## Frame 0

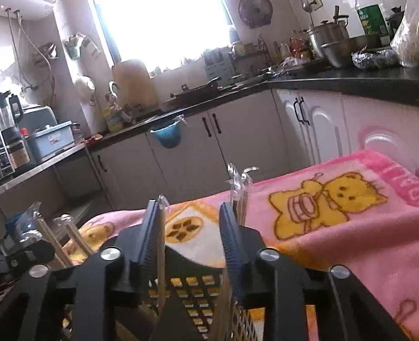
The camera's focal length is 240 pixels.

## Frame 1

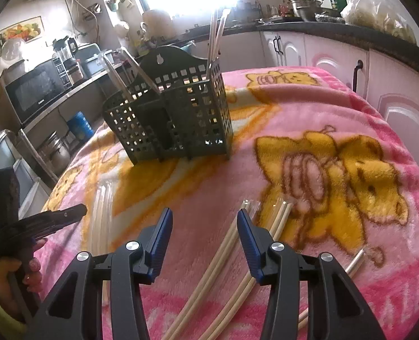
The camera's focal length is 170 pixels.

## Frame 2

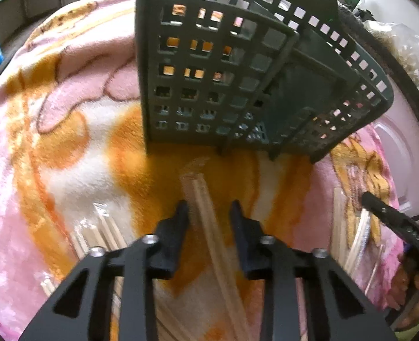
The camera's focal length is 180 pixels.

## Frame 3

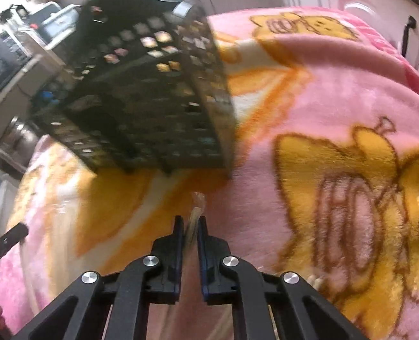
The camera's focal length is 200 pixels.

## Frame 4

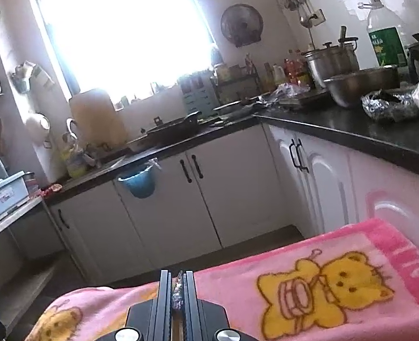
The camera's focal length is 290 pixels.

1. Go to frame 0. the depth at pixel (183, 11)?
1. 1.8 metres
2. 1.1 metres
1.
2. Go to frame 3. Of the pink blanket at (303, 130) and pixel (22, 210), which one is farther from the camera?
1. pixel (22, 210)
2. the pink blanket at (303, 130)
1.
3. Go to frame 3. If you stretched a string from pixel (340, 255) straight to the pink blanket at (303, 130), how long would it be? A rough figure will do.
0.1 metres
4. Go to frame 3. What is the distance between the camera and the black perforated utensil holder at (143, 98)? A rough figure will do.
0.1 metres
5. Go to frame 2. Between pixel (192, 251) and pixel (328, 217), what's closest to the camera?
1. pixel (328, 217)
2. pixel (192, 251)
2.
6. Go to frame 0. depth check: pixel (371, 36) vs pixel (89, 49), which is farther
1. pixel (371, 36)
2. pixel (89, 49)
2.
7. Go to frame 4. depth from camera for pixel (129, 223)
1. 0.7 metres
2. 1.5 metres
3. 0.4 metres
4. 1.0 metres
2.
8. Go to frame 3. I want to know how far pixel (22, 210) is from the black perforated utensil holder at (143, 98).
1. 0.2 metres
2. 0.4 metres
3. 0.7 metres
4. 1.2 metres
2.
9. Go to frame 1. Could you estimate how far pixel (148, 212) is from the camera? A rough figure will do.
0.2 metres
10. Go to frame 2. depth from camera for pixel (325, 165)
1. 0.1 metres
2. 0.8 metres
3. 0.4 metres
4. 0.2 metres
4.
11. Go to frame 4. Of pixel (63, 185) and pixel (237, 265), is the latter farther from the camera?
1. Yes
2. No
2.
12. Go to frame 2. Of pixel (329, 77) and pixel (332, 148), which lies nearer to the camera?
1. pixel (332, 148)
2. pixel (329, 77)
2.
